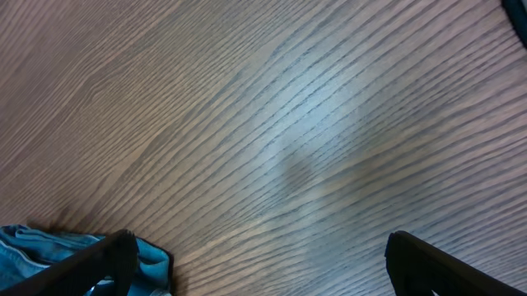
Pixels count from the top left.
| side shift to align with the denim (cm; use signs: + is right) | -25 |
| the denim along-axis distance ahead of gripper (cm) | 14 |
